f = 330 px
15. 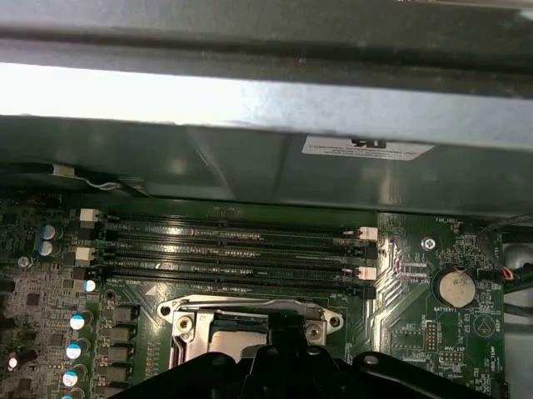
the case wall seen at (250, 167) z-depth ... 11.3cm.
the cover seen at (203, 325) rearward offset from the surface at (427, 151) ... 9.3cm.
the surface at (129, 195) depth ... 18.9cm.
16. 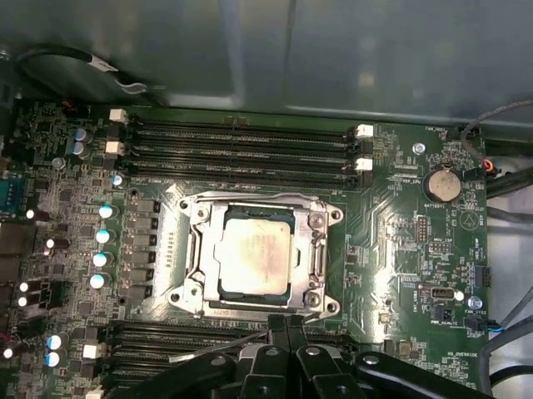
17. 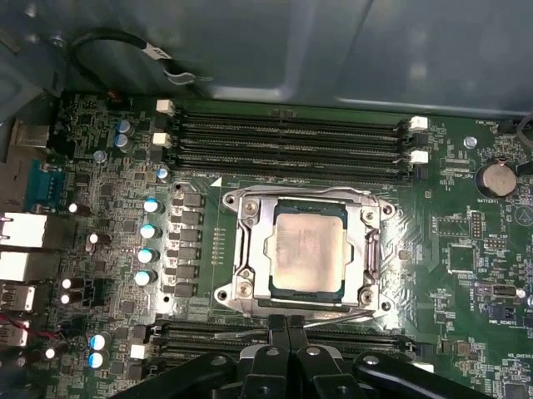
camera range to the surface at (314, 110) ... 20.6cm.
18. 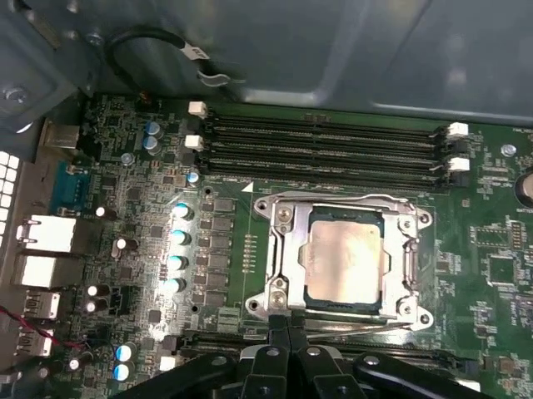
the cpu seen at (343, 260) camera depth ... 17.8cm.
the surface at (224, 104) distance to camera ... 20.1cm.
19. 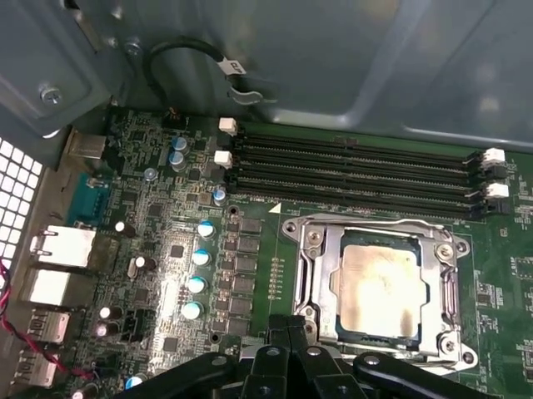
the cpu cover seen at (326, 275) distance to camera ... 16.7cm.
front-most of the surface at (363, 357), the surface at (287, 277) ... The surface at (363, 357).
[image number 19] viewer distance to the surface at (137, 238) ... 17.6cm.
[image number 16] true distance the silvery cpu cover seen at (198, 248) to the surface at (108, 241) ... 5.4cm.
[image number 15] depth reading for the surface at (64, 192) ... 19.0cm.
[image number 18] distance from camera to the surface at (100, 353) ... 17.5cm.
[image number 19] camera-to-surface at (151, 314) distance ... 16.6cm.
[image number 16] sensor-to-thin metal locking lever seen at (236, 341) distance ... 18.5cm.
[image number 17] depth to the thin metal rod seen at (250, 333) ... 18.0cm.
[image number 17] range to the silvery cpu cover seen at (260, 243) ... 18.8cm.
